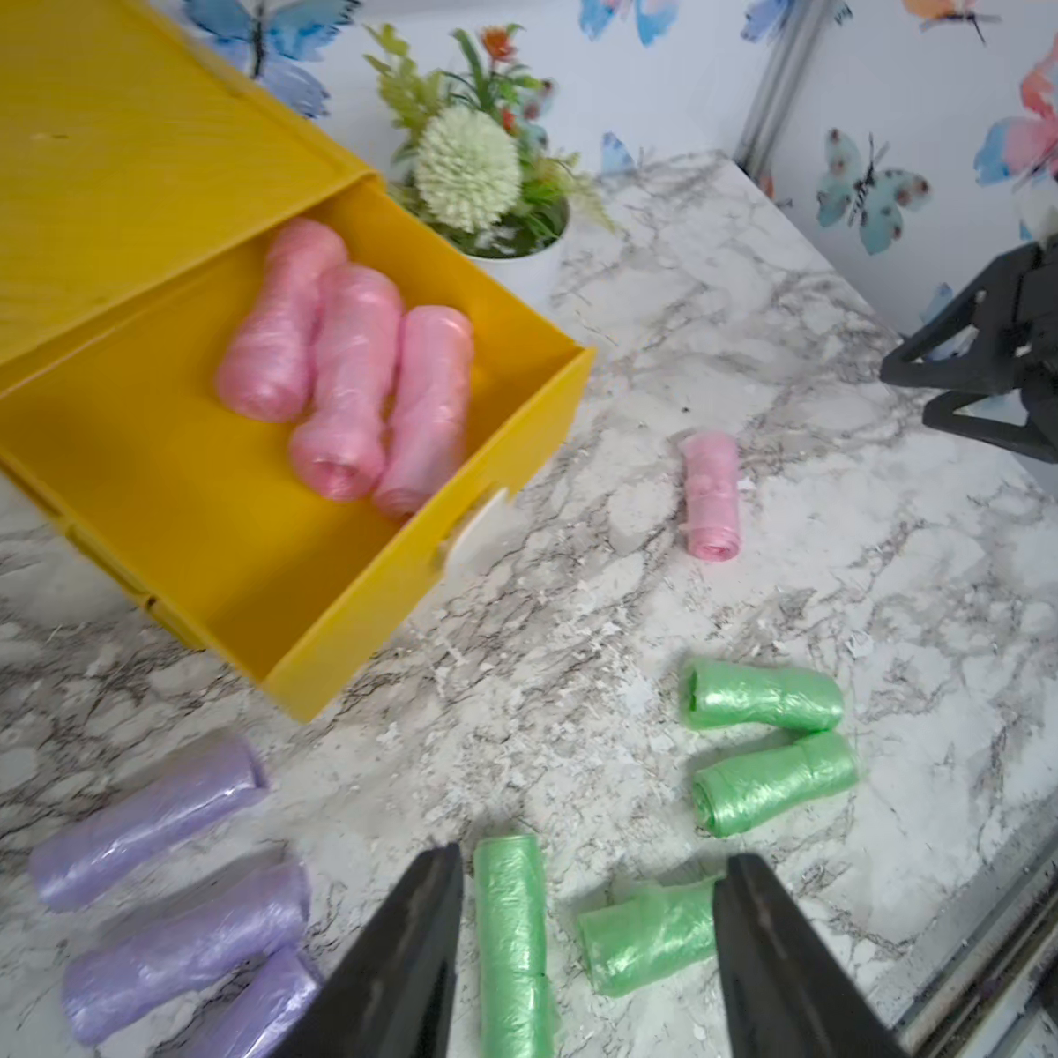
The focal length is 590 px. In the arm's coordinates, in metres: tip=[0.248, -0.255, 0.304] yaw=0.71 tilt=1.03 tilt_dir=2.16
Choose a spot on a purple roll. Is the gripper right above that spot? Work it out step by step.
Purple roll: pixel (123, 835)
Going straight down, the gripper lands at: (486, 909)
Error right in the image: about -0.186 m
Error up in the image: about 0.029 m
Image right, in the arm's axes = (cos(yaw), sin(yaw)) = (cos(0.71), sin(0.71)) = (0.758, 0.652)
Image up, in the arm's axes = (-sin(yaw), cos(yaw)) = (-0.652, 0.758)
Move = error right * image right + error up * image up = -0.186 * (0.758, 0.652) + 0.029 * (-0.652, 0.758) = (-0.160, -0.099) m
New position = tip + move = (0.248, -0.255) + (-0.160, -0.099) = (0.088, -0.354) m
Length of the move = sqrt((-0.160)^2 + (-0.099)^2) = 0.188 m
Lined up (within 0.02 m)? 0.188 >= 0.02, so no
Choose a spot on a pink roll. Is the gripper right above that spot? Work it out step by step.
Pink roll: pixel (264, 380)
Going straight down, the gripper lands at: (486, 909)
Error right in the image: about -0.119 m
Error up in the image: about 0.183 m
Image right, in the arm's axes = (cos(yaw), sin(yaw)) = (cos(0.71), sin(0.71)) = (0.758, 0.652)
Image up, in the arm's axes = (-sin(yaw), cos(yaw)) = (-0.652, 0.758)
Move = error right * image right + error up * image up = -0.119 * (0.758, 0.652) + 0.183 * (-0.652, 0.758) = (-0.210, 0.061) m
New position = tip + move = (0.248, -0.255) + (-0.210, 0.061) = (0.038, -0.194) m
Length of the move = sqrt((-0.210)^2 + 0.061^2) = 0.219 m
Lined up (within 0.02 m)? 0.219 >= 0.02, so no
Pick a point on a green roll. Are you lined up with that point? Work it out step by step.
Green roll: pixel (752, 787)
Going straight down, the gripper lands at: (486, 909)
Error right in the image: about 0.158 m
Error up in the image: about 0.062 m
Image right, in the arm's axes = (cos(yaw), sin(yaw)) = (cos(0.71), sin(0.71)) = (0.758, 0.652)
Image up, in the arm's axes = (-sin(yaw), cos(yaw)) = (-0.652, 0.758)
Move = error right * image right + error up * image up = 0.158 * (0.758, 0.652) + 0.062 * (-0.652, 0.758) = (0.079, 0.150) m
New position = tip + move = (0.248, -0.255) + (0.079, 0.150) = (0.327, -0.105) m
Length of the move = sqrt(0.079^2 + 0.150^2) = 0.170 m
Lined up (within 0.02 m)? 0.170 >= 0.02, so no
